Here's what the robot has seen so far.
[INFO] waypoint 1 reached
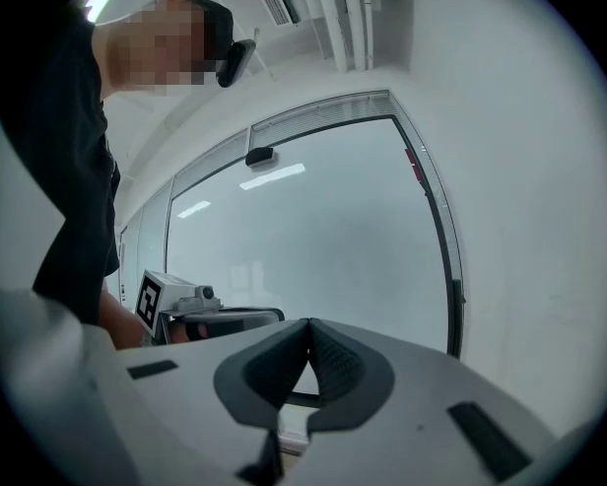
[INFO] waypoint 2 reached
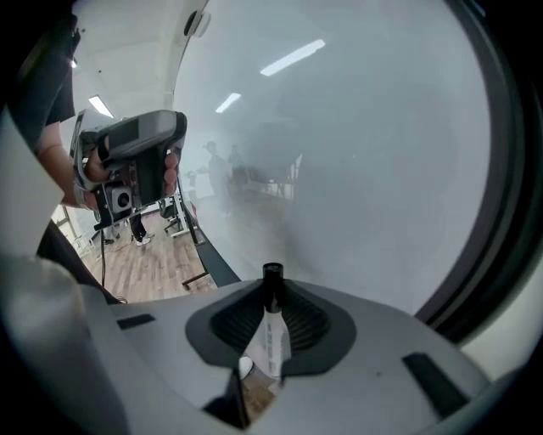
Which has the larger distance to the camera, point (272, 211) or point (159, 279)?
point (159, 279)
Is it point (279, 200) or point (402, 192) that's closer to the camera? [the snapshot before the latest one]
point (402, 192)
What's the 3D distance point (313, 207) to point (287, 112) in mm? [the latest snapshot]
79
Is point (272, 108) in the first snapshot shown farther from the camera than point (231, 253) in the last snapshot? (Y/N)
Y
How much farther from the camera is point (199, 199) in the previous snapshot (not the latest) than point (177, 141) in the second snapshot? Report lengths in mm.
520
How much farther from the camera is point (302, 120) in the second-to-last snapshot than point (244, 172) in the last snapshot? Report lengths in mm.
726
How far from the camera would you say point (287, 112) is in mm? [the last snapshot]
85
